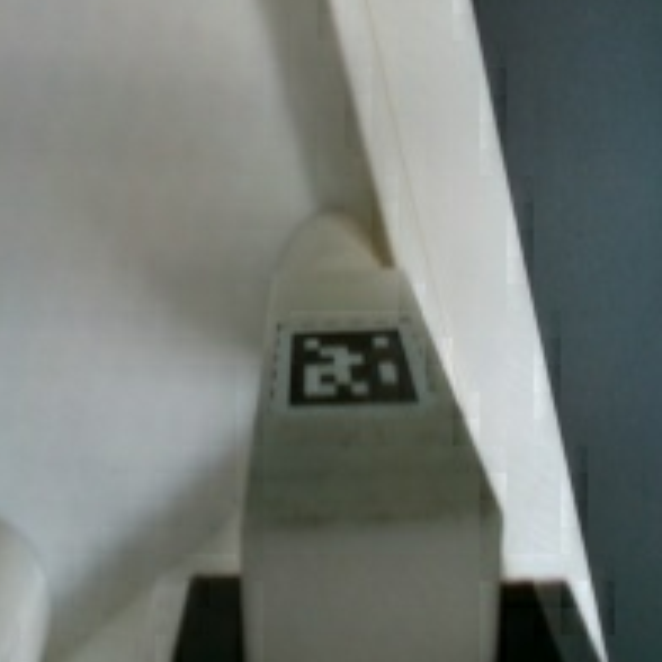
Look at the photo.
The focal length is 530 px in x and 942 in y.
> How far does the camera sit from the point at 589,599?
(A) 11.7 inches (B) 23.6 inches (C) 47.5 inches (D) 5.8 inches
(D)
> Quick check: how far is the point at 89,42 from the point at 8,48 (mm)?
20 millimeters
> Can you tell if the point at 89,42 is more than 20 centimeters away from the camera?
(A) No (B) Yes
(A)
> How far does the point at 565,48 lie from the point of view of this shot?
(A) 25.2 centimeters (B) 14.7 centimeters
(B)
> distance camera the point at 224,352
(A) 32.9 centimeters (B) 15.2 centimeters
(B)
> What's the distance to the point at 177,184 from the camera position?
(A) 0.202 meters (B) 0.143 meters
(B)
